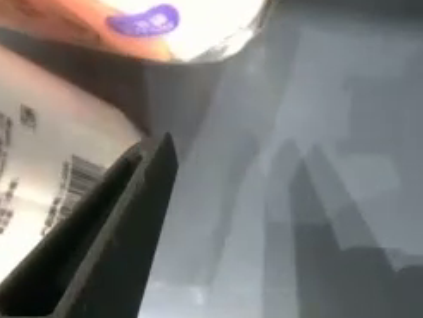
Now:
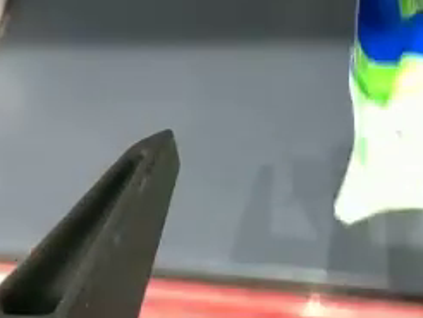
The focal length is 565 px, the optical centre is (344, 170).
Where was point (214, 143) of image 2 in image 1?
out of view
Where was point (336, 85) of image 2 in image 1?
out of view
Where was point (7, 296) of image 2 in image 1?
on the gripper
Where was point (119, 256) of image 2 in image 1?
on the gripper
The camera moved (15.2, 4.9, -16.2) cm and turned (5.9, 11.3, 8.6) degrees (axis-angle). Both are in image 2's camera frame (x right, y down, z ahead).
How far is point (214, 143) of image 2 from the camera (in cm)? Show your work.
Match in image 1: out of view, so can't triangulate
Depth ≈ 30.7 cm
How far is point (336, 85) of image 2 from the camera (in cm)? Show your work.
Match in image 1: out of view, so can't triangulate
Depth ≈ 31.2 cm
